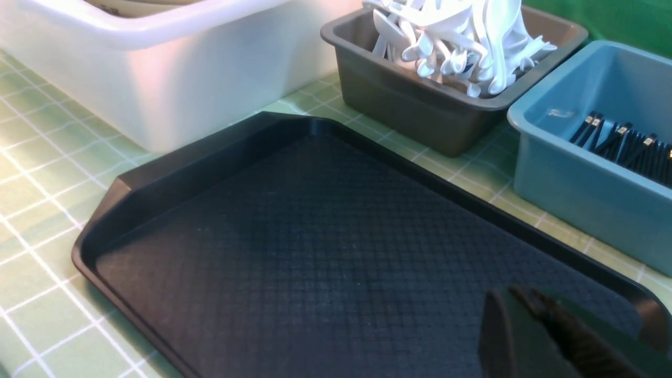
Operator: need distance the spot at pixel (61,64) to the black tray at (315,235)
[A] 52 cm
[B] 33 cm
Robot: B
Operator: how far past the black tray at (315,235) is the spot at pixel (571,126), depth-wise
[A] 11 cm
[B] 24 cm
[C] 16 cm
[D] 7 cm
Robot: C
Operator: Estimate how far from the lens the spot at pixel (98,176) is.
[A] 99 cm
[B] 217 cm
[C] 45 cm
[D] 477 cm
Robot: C
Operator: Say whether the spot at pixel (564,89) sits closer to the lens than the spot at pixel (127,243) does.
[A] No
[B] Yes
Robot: A
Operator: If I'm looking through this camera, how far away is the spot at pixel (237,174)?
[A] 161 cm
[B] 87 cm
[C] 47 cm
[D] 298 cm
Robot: C
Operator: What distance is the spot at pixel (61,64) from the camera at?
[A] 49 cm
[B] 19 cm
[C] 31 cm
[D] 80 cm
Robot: A
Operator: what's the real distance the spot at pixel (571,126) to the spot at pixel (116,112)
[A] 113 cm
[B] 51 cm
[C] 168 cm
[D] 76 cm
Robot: B
